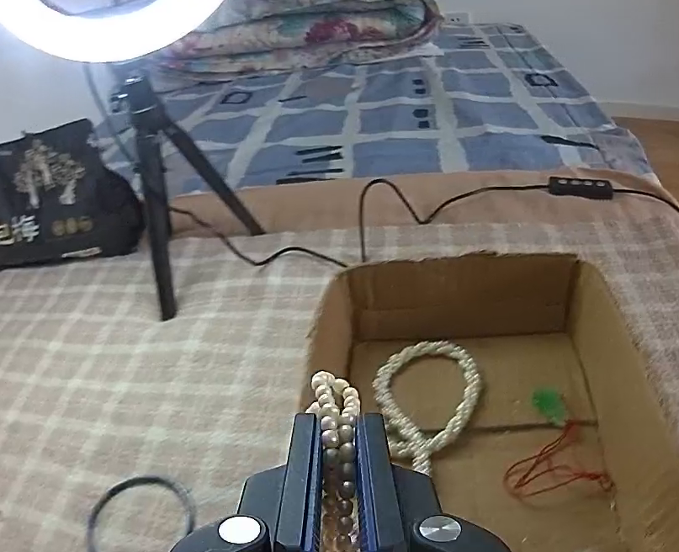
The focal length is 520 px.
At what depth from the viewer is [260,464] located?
11.47 inches

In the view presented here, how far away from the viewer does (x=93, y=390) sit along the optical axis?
14.17 inches

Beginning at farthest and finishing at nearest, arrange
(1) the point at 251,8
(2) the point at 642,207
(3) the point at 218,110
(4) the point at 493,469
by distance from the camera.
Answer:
(1) the point at 251,8 > (3) the point at 218,110 > (2) the point at 642,207 > (4) the point at 493,469

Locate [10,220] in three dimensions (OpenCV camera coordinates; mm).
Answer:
(-371, -65, 499)

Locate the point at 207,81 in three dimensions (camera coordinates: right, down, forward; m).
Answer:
(-0.299, -0.444, 1.096)

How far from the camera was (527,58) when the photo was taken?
101.2cm

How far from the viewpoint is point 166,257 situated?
1.396 feet

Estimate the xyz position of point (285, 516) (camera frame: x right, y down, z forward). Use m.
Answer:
(-0.009, 0.041, 0.081)

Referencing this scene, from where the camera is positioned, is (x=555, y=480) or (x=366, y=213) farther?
(x=366, y=213)

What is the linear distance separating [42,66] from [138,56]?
0.704 metres

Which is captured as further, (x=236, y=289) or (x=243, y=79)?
(x=243, y=79)

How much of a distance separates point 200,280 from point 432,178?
0.266 metres

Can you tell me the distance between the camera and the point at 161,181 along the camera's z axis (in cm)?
41.5

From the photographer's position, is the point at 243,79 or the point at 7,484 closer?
the point at 7,484

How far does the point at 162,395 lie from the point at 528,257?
0.266m

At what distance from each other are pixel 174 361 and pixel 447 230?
10.19 inches

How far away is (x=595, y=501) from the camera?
233mm

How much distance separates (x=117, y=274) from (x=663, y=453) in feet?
1.569

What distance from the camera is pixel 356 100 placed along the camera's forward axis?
0.857m

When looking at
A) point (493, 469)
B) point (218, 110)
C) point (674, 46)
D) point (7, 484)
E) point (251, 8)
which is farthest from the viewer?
point (674, 46)

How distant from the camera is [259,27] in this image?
1.029 meters

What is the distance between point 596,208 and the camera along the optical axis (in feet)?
1.514

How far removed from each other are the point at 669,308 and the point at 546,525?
20.8cm
